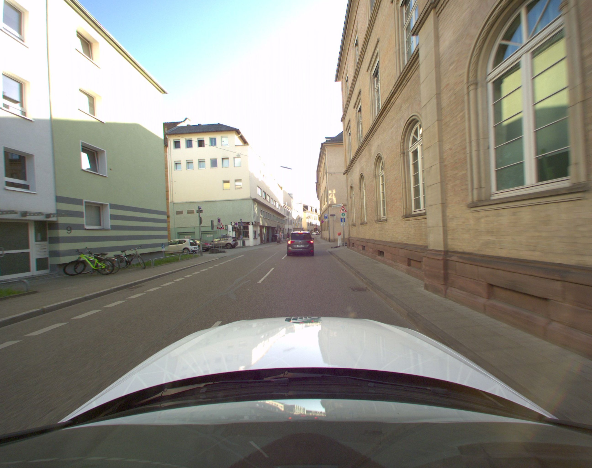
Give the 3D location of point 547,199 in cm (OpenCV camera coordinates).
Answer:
(301, -40, 269)

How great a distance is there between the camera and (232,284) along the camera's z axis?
6.91 m

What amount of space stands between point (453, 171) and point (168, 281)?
9.41m

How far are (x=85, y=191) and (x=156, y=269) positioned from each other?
4758 millimetres

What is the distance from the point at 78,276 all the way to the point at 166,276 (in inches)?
141

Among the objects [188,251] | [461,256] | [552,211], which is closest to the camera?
[552,211]

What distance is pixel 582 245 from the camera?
7.89 feet

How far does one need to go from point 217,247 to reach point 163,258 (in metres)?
9.13

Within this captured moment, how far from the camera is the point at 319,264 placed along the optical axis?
10662mm

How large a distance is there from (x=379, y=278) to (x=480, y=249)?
322cm

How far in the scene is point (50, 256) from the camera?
9220 mm

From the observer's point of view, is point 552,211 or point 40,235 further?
point 40,235

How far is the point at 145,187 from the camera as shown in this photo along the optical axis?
14282mm

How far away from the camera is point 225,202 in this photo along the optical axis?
29981mm

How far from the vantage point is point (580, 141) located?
7.80ft

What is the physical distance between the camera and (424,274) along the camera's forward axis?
203 inches

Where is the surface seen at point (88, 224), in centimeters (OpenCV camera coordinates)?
(-1040, -41, 1091)

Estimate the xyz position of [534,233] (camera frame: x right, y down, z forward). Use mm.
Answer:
(3051, 11, 2889)

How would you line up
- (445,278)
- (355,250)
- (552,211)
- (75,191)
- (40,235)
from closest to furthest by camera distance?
(552,211)
(445,278)
(40,235)
(75,191)
(355,250)

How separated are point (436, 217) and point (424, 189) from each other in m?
0.75

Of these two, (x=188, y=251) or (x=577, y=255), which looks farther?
(x=188, y=251)

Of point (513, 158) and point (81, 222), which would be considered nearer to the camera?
point (513, 158)

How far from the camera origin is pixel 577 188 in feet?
7.88
